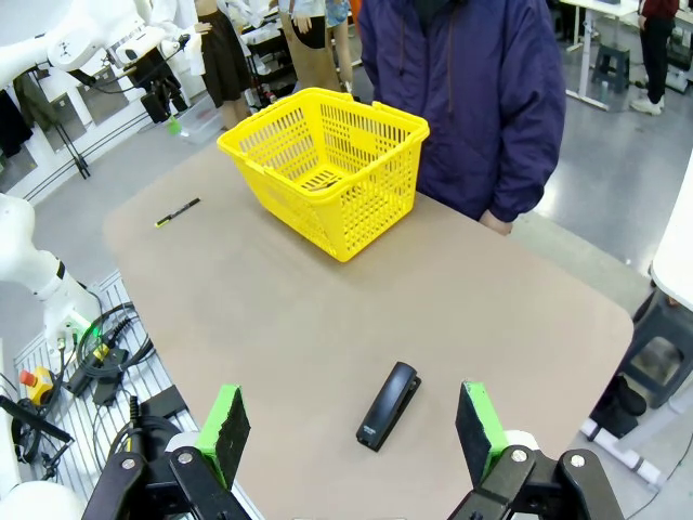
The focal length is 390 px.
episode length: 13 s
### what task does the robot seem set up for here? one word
Tidying

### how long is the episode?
13 seconds

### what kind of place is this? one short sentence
It looks like an indoor robotics lab or workshop.

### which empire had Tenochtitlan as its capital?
The Aztec Empire

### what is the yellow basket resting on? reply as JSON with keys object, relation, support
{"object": "yellow basket", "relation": "on", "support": "table"}

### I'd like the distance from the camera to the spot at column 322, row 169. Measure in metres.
Roughly 0.901 m

